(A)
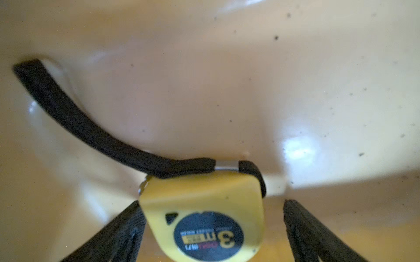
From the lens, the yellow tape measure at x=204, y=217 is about 75 mm away.
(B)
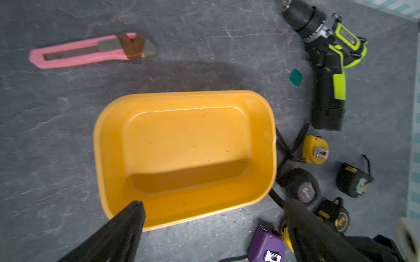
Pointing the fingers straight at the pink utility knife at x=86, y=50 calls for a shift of 177 mm to the left and 86 mm up.
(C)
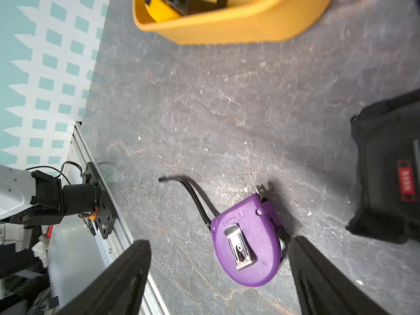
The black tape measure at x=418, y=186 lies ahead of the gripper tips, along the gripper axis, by 11 mm.
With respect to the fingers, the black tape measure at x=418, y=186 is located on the right.
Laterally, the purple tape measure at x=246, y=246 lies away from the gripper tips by 24 mm to the right.
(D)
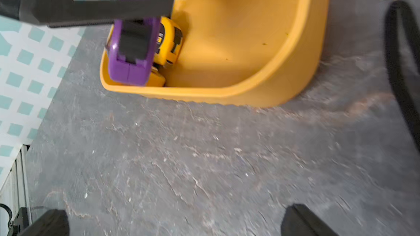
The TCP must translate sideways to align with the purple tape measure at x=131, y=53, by 31 mm to the left.
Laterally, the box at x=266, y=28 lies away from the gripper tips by 85 mm to the right.
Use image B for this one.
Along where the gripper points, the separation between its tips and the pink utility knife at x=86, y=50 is 172 mm.
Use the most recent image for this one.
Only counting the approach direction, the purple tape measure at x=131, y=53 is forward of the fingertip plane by 100 mm.
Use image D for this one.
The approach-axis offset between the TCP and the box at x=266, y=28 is 168 mm.
